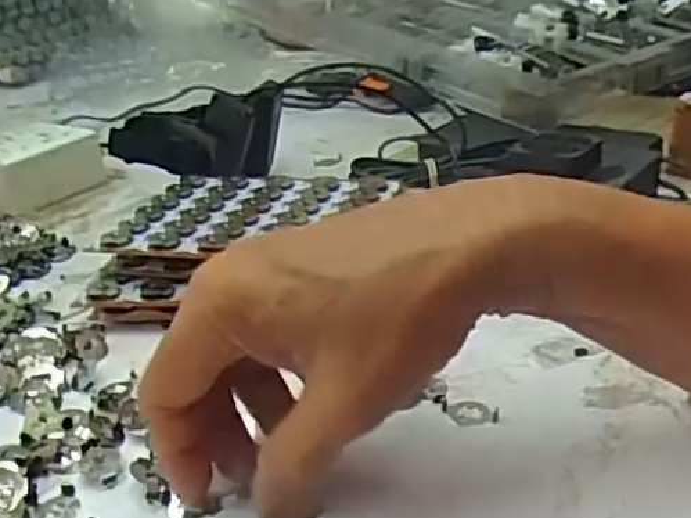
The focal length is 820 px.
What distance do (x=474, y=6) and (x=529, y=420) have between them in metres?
0.55

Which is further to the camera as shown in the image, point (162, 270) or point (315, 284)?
point (162, 270)

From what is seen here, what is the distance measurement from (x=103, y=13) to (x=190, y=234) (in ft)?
2.44

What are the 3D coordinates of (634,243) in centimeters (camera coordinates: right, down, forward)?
(8.7, -0.5, 25.0)

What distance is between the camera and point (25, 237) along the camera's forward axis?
0.54 meters

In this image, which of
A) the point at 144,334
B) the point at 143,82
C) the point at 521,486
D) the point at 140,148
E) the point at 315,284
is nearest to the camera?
the point at 315,284

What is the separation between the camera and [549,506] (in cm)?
28.8

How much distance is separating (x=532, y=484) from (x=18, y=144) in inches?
18.78

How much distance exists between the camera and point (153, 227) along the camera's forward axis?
0.46 meters

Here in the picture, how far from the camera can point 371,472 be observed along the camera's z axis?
1.011 feet

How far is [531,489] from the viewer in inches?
11.76

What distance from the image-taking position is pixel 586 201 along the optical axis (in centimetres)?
25.4

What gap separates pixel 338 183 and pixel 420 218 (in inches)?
9.41

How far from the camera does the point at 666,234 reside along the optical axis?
255 millimetres

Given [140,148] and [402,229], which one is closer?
[402,229]

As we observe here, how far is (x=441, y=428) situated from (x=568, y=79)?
344 mm

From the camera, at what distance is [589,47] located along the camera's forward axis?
646 mm

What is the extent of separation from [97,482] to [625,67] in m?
0.48

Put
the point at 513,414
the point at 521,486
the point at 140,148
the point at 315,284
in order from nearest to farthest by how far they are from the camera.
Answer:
1. the point at 315,284
2. the point at 521,486
3. the point at 513,414
4. the point at 140,148

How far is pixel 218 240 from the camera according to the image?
1.425ft

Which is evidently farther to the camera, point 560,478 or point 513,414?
point 513,414

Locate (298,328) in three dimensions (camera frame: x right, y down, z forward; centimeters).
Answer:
(-1.4, 2.1, 24.9)

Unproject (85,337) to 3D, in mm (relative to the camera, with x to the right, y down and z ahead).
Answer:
(-132, 40, 414)
